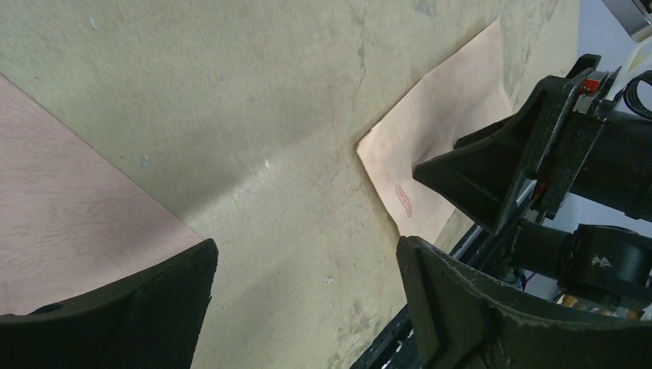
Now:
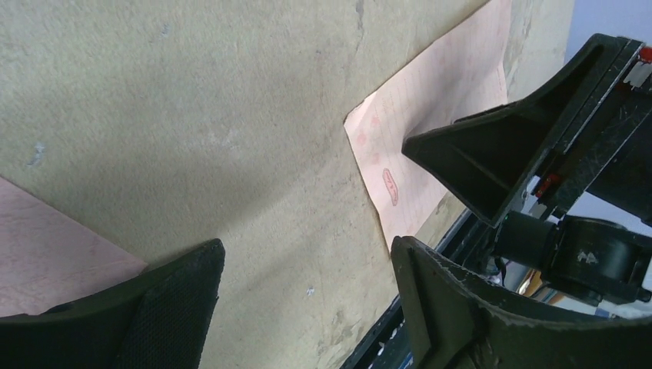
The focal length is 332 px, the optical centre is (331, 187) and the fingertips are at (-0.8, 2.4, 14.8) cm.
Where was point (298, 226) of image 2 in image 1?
[317, 223]
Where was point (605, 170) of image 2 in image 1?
[578, 177]
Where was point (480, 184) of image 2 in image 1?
[478, 199]
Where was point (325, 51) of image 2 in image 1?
[334, 86]
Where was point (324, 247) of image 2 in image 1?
[340, 243]
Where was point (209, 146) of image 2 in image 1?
[249, 157]
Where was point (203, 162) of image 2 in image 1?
[244, 169]
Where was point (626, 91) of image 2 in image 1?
[578, 115]
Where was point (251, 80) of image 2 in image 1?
[278, 110]
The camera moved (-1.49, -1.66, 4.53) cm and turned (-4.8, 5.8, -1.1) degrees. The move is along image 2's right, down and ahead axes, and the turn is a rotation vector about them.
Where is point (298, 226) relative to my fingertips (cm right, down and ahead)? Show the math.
In image 1: (317, 223)
Lens distortion: small
Corrected for the turn = (317, 223) rotated by (4.8, -5.8, 1.1) degrees = (283, 195)
Shift in y = 195 - 226 = -31 px
Pixels from centre = 195 - 187 = 8 px
Depth = (focal length · move down - pixels from centre · move ahead) / shift = (332 · (-1.66) - 8 · 4.53) / (-31) = (-551.12 - 36.24) / (-31) = -587.36 / (-31) = 18.9 cm
Right of the camera = (x - centre x) · depth / focal length = (298 - 331) · 18.9 / 332 = -1.9 cm
Down from the camera = (y - centre y) · depth / focal length = (226 - 187) · 18.9 / 332 = 2.2 cm
From the fingertips = (right, down, depth) - fingertips = (-1.9, 2.2, 18.9) - (-0.8, 2.4, 14.8) = (-1.1, -0.2, 4.1) cm
Would the fingertips close on that exact spot? no
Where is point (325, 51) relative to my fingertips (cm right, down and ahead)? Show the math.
In image 1: (334, 86)
Lens distortion: small
Corrected for the turn = (334, 86) rotated by (4.8, -5.8, 1.1) degrees = (302, 54)
Shift in x = 302 - 325 = -23 px
Pixels from centre = 302 - 331 = -29 px
Depth = (focal length · move right - pixels from centre · move ahead) / shift = (332 · (-1.49) - (-29) · 4.53) / (-23) = (-494.68 - (-131.37)) / (-23) = -363.31 / (-23) = 15.8 cm
Right of the camera = (x - centre x) · depth / focal length = (325 - 331) · 15.8 / 332 = -0.3 cm
Down from the camera = (y - centre y) · depth / focal length = (51 - 187) · 15.8 / 332 = -6.5 cm
From the fingertips = (right, down, depth) - fingertips = (-0.3, -6.5, 15.8) - (-0.8, 2.4, 14.8) = (0.5, -8.9, 1.0) cm
Would the fingertips close on that exact spot? no
